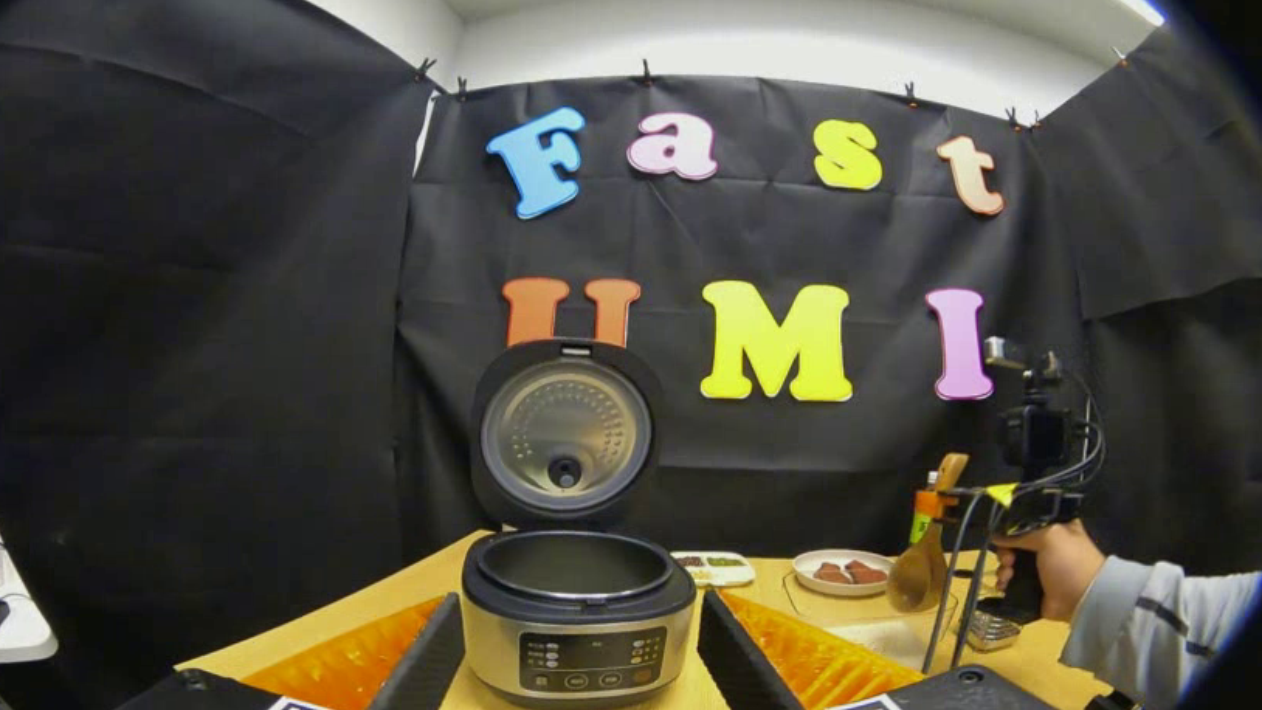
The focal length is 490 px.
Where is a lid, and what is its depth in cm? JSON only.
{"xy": [569, 391], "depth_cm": 52.1}
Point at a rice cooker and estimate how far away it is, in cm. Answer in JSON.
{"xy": [534, 596], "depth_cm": 37.6}
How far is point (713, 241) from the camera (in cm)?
107.4
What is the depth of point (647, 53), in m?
1.196
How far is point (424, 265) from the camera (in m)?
1.140
